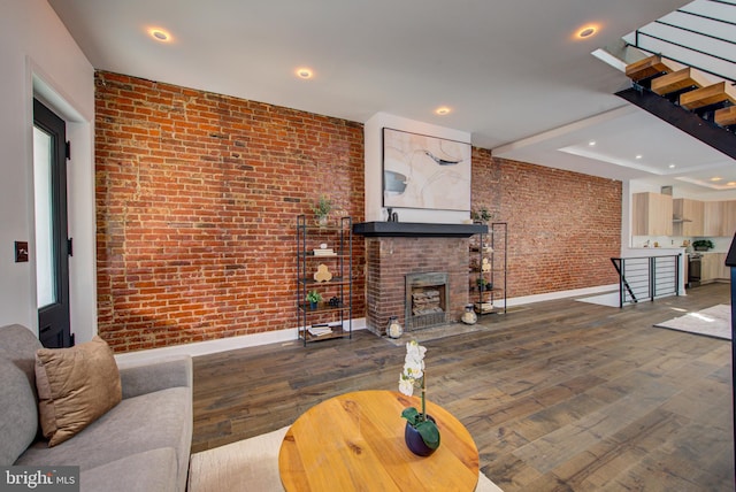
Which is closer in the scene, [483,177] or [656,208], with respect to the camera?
[483,177]

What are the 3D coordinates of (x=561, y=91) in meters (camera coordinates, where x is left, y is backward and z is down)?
(-2.18, -3.36, -1.74)

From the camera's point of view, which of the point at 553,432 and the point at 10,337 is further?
the point at 553,432

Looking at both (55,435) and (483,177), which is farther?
(483,177)

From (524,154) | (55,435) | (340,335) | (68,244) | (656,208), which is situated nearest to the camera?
(55,435)

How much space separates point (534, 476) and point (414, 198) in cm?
321

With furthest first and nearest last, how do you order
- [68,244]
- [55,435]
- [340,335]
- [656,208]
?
[656,208] → [340,335] → [68,244] → [55,435]

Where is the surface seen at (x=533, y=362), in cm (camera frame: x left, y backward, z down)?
(-171, -309, 121)

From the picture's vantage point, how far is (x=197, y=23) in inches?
90.4

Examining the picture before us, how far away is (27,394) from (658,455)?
3223mm

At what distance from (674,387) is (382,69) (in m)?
3.88

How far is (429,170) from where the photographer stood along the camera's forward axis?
14.1 feet

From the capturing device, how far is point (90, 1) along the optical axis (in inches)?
81.7

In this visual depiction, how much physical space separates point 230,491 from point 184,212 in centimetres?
271

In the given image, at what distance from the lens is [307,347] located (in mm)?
3535

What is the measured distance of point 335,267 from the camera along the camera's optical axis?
13.4 feet

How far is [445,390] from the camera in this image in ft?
8.30

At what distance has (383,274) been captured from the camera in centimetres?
398

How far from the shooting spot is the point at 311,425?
142 cm

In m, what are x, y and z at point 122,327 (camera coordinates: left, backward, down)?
(2.50, -3.03, 0.82)

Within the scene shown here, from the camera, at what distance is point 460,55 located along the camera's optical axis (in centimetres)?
271

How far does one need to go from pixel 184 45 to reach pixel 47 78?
0.98 metres

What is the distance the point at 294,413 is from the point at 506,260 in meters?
4.73
